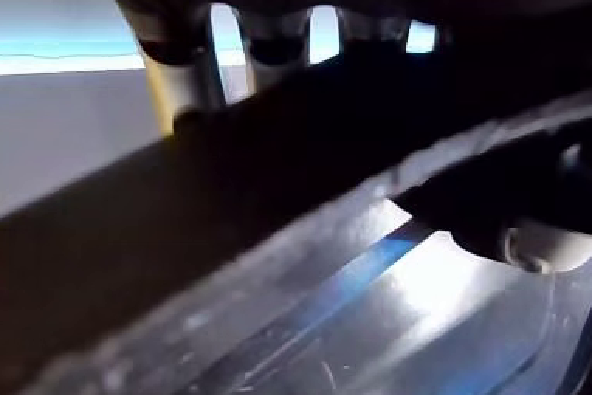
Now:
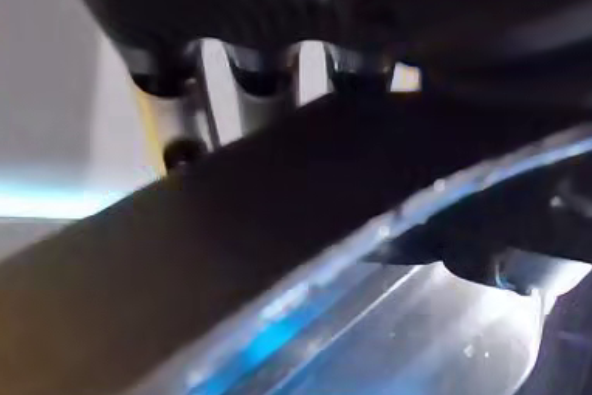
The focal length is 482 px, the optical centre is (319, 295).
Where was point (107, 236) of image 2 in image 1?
on the gripper
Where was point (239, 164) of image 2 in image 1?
on the gripper
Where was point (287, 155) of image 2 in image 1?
on the gripper
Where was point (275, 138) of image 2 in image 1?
on the gripper
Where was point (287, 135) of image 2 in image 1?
on the gripper
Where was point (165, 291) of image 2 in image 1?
on the gripper
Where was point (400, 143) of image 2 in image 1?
on the gripper
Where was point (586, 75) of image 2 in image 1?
on the gripper
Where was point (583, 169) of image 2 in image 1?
on the gripper
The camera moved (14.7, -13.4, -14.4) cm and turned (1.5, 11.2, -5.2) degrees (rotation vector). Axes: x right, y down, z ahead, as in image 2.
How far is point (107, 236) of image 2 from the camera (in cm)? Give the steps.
Same point in image 1: it moves with the camera, so can't triangulate
Depth ≈ 6.1 cm
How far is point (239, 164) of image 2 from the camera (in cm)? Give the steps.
Same point in image 1: it moves with the camera, so can't triangulate
Depth ≈ 6.7 cm
